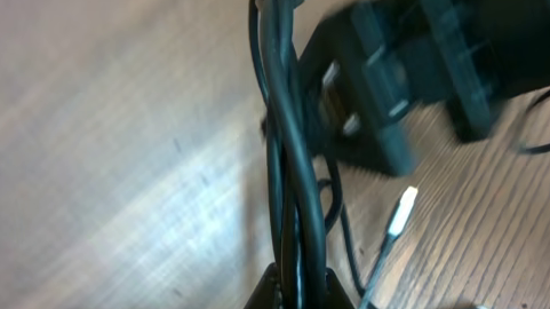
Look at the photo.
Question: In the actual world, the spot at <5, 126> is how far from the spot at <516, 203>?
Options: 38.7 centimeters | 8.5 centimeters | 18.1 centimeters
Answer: 38.7 centimeters

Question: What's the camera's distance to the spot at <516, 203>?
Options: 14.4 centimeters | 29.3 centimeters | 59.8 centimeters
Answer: 29.3 centimeters

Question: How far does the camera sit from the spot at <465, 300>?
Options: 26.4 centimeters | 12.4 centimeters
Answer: 26.4 centimeters

